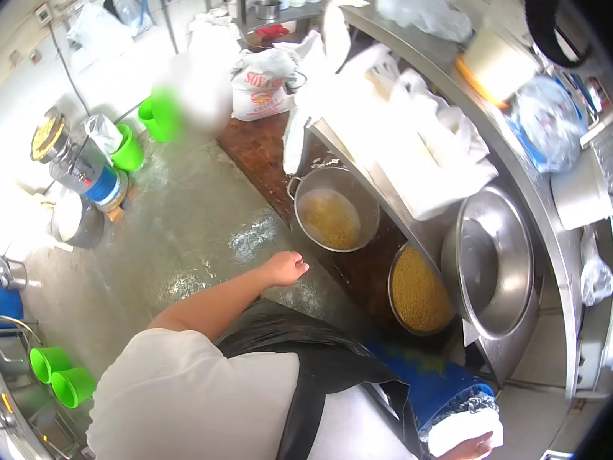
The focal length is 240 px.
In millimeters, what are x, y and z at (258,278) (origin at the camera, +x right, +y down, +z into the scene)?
(-97, 99, 466)

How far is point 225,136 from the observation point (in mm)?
1512

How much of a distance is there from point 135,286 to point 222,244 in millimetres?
689

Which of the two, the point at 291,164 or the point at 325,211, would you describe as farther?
the point at 325,211

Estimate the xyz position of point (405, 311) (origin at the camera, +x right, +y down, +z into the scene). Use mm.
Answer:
(544, 435, 1152)

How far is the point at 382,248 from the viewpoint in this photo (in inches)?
49.49

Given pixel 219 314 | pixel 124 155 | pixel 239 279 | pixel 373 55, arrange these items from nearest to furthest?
pixel 219 314 → pixel 239 279 → pixel 373 55 → pixel 124 155

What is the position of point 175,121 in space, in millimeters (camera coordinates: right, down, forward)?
(-942, -811, 1404)

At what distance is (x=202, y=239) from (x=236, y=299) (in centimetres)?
113.3

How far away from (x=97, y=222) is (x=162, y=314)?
4.971ft

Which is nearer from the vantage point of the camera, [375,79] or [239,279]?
[239,279]

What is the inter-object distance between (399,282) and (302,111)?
96.6 centimetres

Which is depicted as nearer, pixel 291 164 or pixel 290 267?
pixel 290 267

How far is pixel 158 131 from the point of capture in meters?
1.421

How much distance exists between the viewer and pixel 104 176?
1057 millimetres

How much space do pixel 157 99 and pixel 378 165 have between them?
159.0cm

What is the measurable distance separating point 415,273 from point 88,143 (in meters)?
1.942

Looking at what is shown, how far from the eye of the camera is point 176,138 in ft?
4.868

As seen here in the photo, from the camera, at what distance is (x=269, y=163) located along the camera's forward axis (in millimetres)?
1461

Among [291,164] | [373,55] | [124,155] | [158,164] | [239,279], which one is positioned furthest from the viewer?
[158,164]

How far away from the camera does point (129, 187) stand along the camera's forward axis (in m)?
1.341

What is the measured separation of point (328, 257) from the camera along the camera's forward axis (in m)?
1.402

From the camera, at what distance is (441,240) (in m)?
0.732
